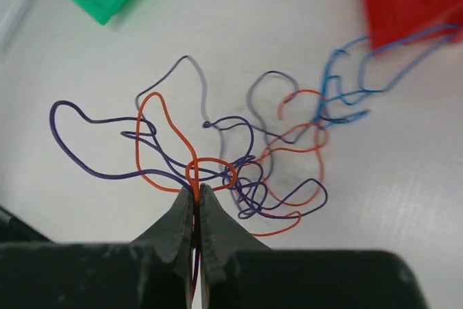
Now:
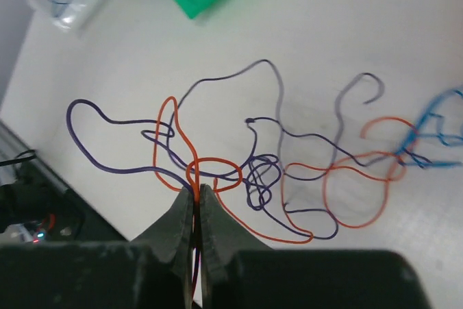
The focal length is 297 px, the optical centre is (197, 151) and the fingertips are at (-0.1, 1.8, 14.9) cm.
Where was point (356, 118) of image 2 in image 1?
[271, 101]
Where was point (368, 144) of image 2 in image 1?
[288, 121]
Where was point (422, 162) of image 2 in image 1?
[339, 121]
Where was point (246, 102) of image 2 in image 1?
[178, 103]
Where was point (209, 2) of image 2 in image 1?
[120, 5]
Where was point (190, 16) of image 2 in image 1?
[101, 22]
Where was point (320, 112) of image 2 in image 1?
[240, 102]
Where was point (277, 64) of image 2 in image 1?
[195, 59]
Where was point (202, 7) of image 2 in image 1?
[112, 12]
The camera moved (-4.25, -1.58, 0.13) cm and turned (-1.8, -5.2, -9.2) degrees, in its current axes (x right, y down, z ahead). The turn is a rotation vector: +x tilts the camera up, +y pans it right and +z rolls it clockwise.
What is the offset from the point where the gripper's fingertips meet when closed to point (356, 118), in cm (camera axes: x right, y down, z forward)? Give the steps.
Same point in image 1: (271, 101)
Lens distortion: small
Without the rotation = (271, 101) rotated by (1.8, 5.2, 9.2) degrees = (309, 105)
Disparity in x = 309 - 356 = -47 px
Pixels from centre = 309 - 197 = 112 px
Depth = (focal length · move right - pixels from centre · move ahead) / disparity = (297 · (-4.25) - 112 · 0.13) / (-47) = (-1262.25 - 14.56) / (-47) = -1276.81 / (-47) = 27.2 cm
Right of the camera = (x - centre x) · depth / focal length = (356 - 197) · 27.2 / 297 = 14.6 cm
Down from the camera = (y - centre y) · depth / focal length = (118 - 151) · 27.2 / 297 = -3.0 cm
From the fingertips = (right, down, depth) - fingertips = (14.6, -3.0, 27.2) - (-0.1, 1.8, 14.9) = (14.7, -4.8, 12.3) cm
Between the fingers? no
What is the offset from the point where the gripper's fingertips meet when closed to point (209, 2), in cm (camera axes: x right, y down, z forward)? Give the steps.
Same point in image 1: (120, 5)
Lens distortion: small
Without the rotation = (120, 5) rotated by (1.8, 5.2, 9.2) degrees = (172, -13)
Disparity in x = 172 - 209 = -37 px
Pixels from centre = 172 - 197 = -25 px
Depth = (focal length · move right - pixels from centre · move ahead) / disparity = (297 · (-4.25) - (-25) · 0.13) / (-37) = (-1262.25 - (-3.25)) / (-37) = -1259 / (-37) = 34.0 cm
Right of the camera = (x - centre x) · depth / focal length = (209 - 197) · 34.0 / 297 = 1.4 cm
Down from the camera = (y - centre y) · depth / focal length = (2 - 151) · 34.0 / 297 = -17.1 cm
From the fingertips = (right, down, depth) - fingertips = (1.4, -17.1, 34.0) - (-0.1, 1.8, 14.9) = (1.5, -18.9, 19.1) cm
Between the fingers? no
